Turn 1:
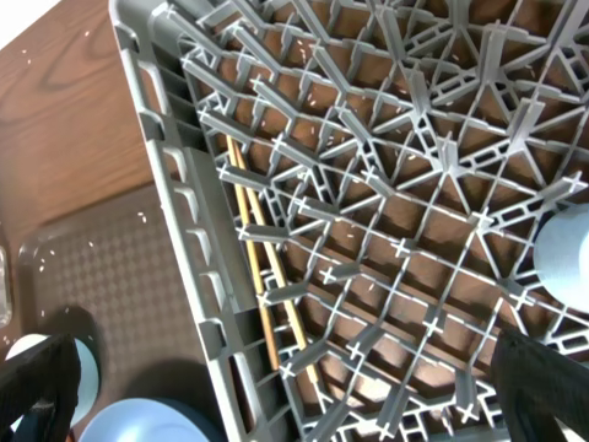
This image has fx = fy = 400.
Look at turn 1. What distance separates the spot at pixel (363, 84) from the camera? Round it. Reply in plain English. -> The camera is 14 inches from the spot at pixel (363, 84).
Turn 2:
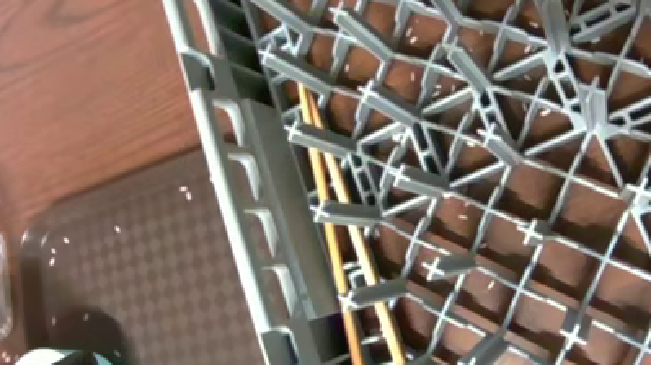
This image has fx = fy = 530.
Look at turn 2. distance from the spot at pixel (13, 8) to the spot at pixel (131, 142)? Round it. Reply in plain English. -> Around 10 inches.
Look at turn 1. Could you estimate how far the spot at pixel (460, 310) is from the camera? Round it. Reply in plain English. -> About 13 inches.
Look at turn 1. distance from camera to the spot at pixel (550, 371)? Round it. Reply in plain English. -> Around 3 inches.
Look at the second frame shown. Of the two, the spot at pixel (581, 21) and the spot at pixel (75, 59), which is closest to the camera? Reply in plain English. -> That would be the spot at pixel (581, 21).
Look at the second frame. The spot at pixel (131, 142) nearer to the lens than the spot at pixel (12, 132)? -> Yes.
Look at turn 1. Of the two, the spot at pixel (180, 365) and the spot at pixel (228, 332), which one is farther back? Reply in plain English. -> The spot at pixel (180, 365), it's more distant.
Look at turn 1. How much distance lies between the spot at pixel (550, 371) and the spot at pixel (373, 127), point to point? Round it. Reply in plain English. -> About 12 inches apart.
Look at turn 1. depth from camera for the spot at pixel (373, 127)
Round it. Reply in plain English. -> Close to 14 inches.
